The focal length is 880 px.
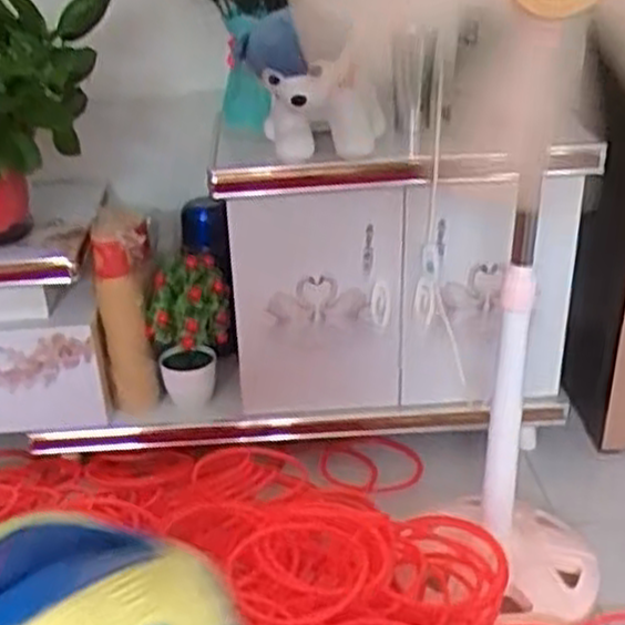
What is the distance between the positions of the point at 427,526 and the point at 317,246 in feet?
1.346

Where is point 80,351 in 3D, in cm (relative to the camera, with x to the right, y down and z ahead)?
(-34.9, 5.9, 131.1)

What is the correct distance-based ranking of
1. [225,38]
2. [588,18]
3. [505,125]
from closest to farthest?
[588,18]
[505,125]
[225,38]

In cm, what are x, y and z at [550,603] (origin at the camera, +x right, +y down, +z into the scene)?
(30.8, 37.7, 114.3)

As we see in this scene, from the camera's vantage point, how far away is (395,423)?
53.97 inches

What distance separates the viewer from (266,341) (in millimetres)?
1346

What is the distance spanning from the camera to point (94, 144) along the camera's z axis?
147.2 centimetres

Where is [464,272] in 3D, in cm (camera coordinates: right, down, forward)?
(21.4, -5.6, 126.9)

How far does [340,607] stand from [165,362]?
528 mm

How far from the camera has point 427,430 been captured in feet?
4.598

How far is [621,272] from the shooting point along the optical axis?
4.562ft

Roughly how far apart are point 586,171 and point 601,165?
0.063 feet

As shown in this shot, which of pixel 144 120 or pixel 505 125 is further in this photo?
pixel 144 120

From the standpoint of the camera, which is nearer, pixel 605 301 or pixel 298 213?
pixel 298 213

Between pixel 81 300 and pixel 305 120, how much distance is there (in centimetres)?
43.0

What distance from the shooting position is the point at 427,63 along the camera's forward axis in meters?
1.162

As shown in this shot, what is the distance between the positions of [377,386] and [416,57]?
474mm

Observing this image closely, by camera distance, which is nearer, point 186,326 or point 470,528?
point 470,528

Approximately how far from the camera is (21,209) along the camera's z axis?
127.9 cm

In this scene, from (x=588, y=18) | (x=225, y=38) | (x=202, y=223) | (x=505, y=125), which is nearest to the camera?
(x=588, y=18)

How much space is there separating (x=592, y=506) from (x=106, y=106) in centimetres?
99.8

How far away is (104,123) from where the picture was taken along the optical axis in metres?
1.401

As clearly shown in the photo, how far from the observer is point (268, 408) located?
4.560 ft
